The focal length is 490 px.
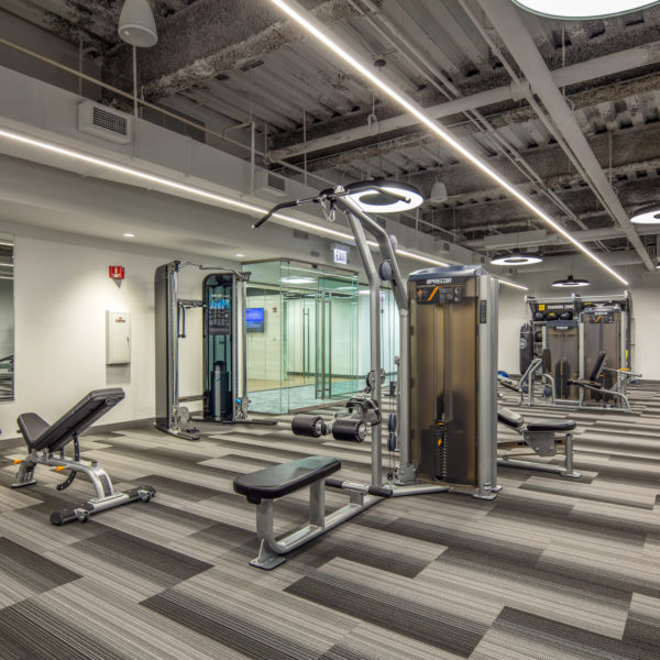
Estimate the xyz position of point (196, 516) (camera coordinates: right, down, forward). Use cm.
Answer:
(-100, 139, 366)

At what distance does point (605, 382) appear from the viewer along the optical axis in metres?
9.64

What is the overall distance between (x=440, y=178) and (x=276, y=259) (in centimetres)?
306

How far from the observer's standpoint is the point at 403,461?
4.32m

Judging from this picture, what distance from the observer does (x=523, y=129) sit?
6746 mm

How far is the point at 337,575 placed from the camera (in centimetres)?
276

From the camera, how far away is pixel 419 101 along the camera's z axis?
5227 mm

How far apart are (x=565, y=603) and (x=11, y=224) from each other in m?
6.58

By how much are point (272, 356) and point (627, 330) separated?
7.56 m

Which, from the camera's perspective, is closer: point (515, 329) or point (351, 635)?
point (351, 635)

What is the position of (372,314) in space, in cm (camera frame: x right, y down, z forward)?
(31, -12, 360)

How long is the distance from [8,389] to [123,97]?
3625mm

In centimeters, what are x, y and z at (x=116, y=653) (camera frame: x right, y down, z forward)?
(-91, 139, 210)

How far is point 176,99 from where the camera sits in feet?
19.7

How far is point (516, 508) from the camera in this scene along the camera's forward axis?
384 centimetres

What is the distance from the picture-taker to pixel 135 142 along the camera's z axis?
453 centimetres

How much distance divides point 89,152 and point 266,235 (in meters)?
3.53

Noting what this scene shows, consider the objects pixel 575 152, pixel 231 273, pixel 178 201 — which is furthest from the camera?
pixel 231 273

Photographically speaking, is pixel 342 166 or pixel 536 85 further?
pixel 342 166

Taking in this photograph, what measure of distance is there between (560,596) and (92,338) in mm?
6260

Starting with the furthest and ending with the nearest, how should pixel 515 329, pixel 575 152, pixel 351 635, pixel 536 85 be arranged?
pixel 515 329 → pixel 575 152 → pixel 536 85 → pixel 351 635

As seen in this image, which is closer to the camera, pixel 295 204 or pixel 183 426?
pixel 295 204

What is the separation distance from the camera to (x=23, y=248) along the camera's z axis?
600 centimetres
